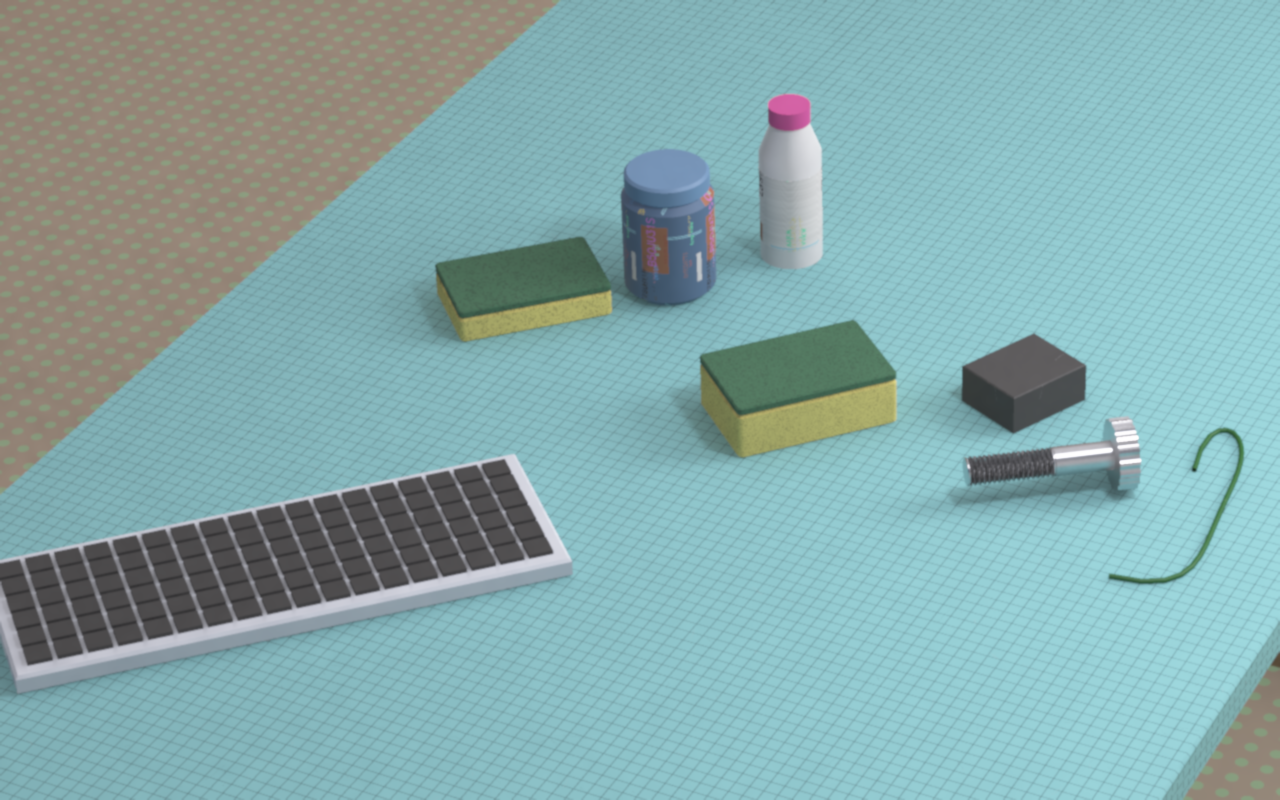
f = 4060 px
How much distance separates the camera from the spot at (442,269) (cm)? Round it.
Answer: About 286 centimeters.
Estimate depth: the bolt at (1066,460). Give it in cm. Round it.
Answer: About 263 centimeters.
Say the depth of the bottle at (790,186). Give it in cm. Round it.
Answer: About 286 centimeters.
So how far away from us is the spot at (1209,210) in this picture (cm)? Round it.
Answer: About 294 centimeters.
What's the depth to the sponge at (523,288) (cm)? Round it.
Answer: About 283 centimeters.
